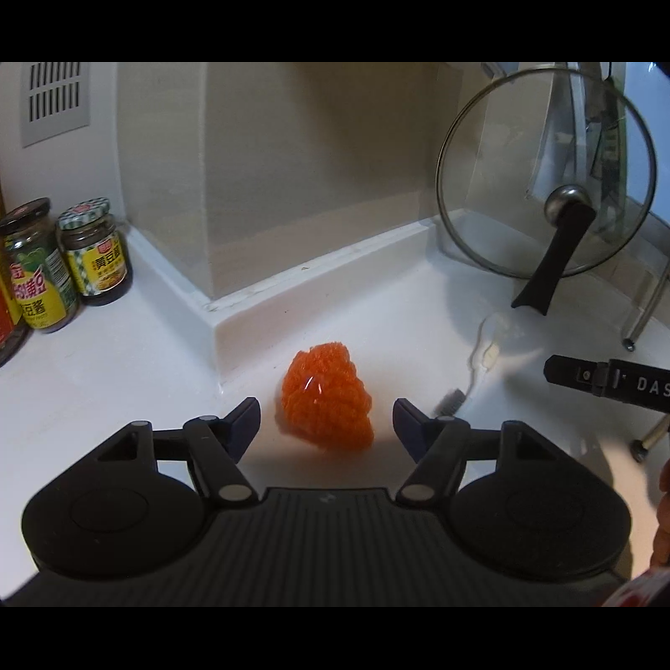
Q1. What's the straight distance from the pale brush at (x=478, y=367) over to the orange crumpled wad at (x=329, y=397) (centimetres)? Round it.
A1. I get 16 centimeters.

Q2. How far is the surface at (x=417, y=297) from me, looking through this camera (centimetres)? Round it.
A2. Estimated at 33 centimeters.

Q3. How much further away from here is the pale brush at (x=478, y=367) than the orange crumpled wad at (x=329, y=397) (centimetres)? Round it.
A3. I'd say 10 centimeters.

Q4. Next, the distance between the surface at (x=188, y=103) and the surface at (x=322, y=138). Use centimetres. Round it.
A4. Roughly 9 centimeters.

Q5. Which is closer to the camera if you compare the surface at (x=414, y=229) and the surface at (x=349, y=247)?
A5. The surface at (x=349, y=247) is in front.

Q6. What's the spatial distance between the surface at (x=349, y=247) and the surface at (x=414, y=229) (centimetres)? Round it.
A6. It comes to 12 centimeters.

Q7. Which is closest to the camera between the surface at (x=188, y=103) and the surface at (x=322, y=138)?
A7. The surface at (x=188, y=103), by the look of it.

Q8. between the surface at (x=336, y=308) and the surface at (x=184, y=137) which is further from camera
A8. It would be the surface at (x=336, y=308).

